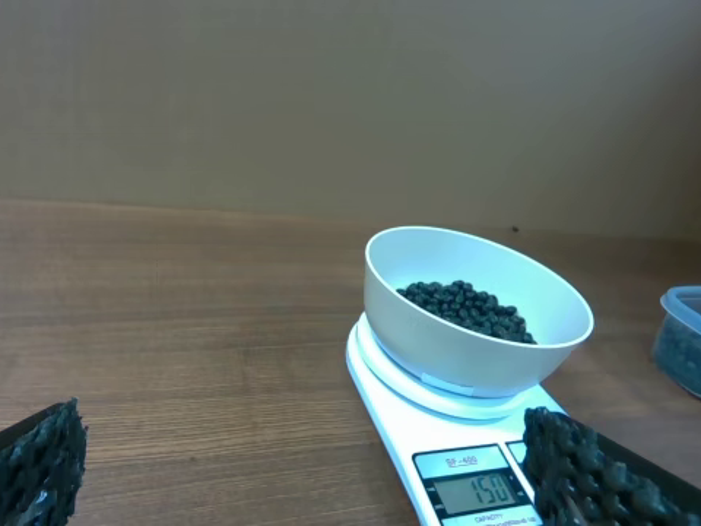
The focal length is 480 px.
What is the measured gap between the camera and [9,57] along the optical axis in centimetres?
45.7

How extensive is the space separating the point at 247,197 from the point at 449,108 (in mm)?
296

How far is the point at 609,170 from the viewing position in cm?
79.4

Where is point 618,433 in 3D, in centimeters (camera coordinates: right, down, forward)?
(21.8, 13.9, 40.0)

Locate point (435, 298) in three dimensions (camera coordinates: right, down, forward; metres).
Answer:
(0.073, 0.031, 0.420)

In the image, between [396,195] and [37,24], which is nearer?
[37,24]

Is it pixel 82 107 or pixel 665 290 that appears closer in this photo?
pixel 82 107

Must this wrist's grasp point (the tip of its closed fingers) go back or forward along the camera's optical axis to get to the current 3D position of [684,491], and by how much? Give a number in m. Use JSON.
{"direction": "back", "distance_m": 0.028}

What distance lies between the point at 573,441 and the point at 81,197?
0.60m

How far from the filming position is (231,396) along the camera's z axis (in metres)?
0.34

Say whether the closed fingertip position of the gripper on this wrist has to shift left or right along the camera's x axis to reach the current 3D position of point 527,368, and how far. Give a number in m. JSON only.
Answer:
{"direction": "right", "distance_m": 0.117}

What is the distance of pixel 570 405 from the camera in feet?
1.36

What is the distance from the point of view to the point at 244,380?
1.156 feet

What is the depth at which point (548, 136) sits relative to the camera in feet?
2.38

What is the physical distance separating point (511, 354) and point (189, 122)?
1.459 feet

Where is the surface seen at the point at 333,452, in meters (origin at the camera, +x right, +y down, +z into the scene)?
(-0.012, 0.126, 0.313)

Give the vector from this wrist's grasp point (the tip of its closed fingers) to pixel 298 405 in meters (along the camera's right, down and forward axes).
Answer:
(-0.030, 0.070, 0.248)

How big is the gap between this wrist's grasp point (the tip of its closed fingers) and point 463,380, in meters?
0.23

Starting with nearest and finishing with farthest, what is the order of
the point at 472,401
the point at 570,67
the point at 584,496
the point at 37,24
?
the point at 584,496, the point at 472,401, the point at 37,24, the point at 570,67

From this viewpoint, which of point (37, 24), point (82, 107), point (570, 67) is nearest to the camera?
point (37, 24)

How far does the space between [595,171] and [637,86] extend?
0.433 feet

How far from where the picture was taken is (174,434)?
0.966 feet

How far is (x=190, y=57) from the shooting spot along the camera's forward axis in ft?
1.69

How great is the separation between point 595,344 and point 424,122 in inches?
13.51

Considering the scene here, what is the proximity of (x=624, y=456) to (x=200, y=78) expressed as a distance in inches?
21.85

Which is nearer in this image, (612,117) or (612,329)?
(612,329)

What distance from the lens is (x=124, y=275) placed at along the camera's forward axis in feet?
1.43
